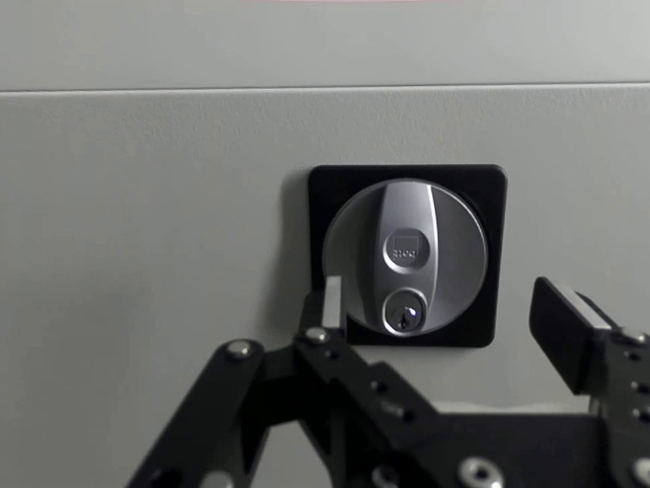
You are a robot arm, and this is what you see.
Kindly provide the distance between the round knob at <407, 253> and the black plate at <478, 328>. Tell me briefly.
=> Roughly 56 millimetres in a straight line.
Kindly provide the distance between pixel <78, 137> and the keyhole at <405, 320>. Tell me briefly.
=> Roughly 187 millimetres in a straight line.
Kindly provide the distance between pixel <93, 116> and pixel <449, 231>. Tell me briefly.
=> Roughly 185 millimetres in a straight line.
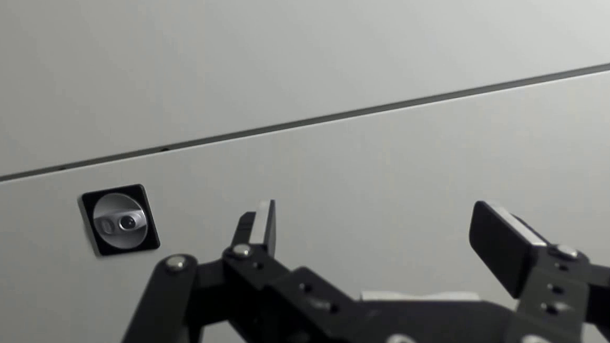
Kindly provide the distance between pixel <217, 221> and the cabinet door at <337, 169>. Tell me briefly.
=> Roughly 150 millimetres in a straight line.
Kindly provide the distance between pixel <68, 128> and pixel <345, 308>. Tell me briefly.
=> Roughly 445 millimetres in a straight line.
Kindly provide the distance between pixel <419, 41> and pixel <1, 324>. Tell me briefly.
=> Roughly 632 millimetres in a straight line.
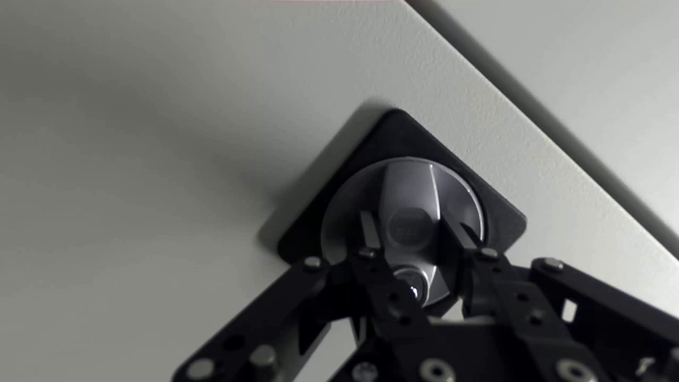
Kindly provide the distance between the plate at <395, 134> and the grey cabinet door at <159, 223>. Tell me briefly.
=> Roughly 107 millimetres in a straight line.
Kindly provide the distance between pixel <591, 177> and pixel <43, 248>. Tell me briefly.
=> Roughly 242 millimetres in a straight line.
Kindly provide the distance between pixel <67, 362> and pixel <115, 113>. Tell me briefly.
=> Roughly 123 millimetres in a straight line.
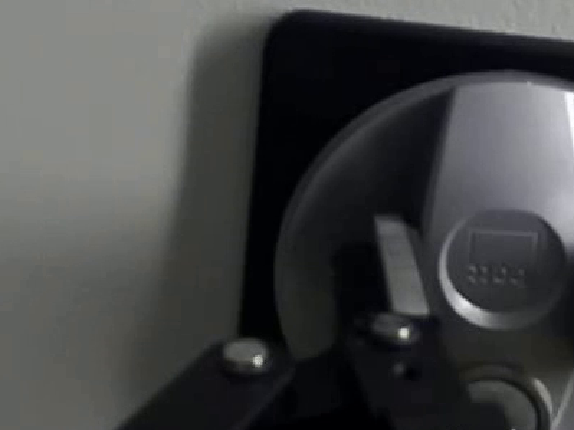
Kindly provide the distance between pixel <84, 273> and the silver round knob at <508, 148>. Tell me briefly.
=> Roughly 89 millimetres in a straight line.
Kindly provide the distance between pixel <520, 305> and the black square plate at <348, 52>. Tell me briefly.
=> Roughly 53 millimetres in a straight line.
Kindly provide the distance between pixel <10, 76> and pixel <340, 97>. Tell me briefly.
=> Roughly 65 millimetres in a straight line.
